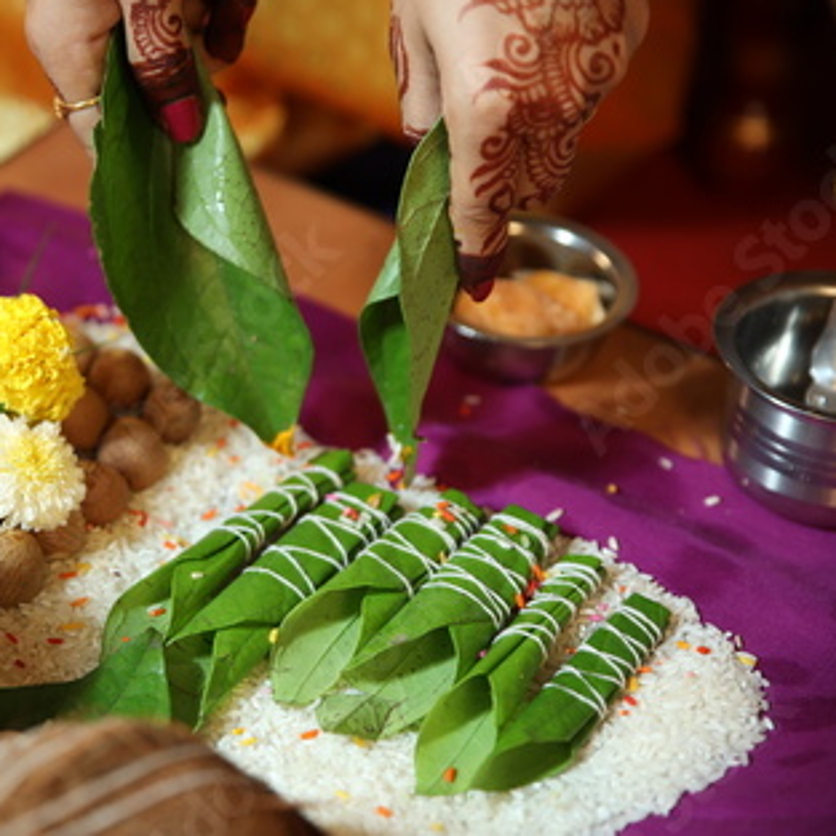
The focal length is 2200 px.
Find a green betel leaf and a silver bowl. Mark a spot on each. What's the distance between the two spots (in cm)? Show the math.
Green betel leaf: pixel (196, 257), depth ≈ 91.0 cm
Silver bowl: pixel (548, 348), depth ≈ 99.8 cm
Difference in the image plane ≈ 16.3 cm
Depth difference = 99.8 - 91.0 = 8.8 cm
Total distance = √(difference in the image plane² + depth difference²) = √(16.3² + 8.8²) = 18.5 cm
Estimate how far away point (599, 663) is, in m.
0.84
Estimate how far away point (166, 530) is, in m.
0.92
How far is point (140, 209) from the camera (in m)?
0.90
